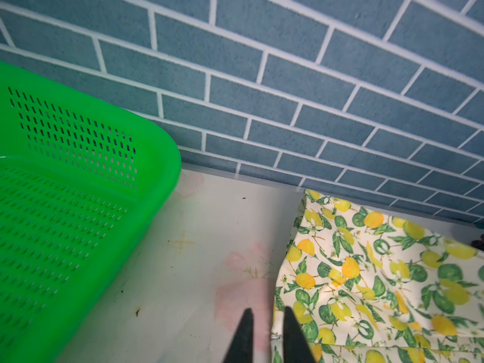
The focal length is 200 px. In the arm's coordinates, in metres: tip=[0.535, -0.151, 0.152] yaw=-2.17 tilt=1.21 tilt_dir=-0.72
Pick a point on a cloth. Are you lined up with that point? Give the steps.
Cloth: pixel (393, 294)
Spot straight below the gripper: (218, 356)
Error right in the picture: about 0.214 m
Error up in the picture: about 0.063 m
Picture right, in the arm's axes = (cos(yaw), sin(yaw)) = (cos(-2.17), sin(-2.17)) = (-0.564, -0.826)
Picture up, in the arm's axes = (-sin(yaw), cos(yaw)) = (0.826, -0.564)
Move = error right * picture right + error up * picture up = 0.214 * (-0.564, -0.826) + 0.063 * (0.826, -0.564) = (-0.069, -0.212) m
Target = tip + move = (0.535, -0.151) + (-0.069, -0.212) = (0.466, -0.363) m
Length of the move = sqrt((-0.069)^2 + (-0.212)^2) = 0.223 m
Lined up (within 0.02 m)? 0.223 >= 0.02, so no
